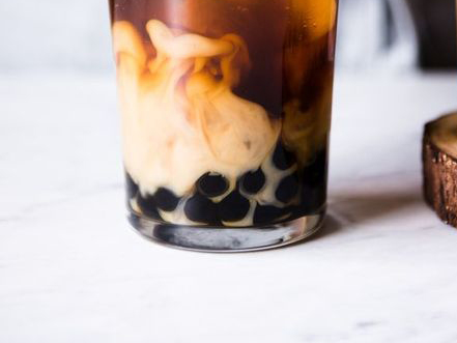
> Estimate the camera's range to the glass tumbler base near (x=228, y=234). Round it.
Approximately 57 cm.
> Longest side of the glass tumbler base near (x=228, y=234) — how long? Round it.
Maybe 6 cm.
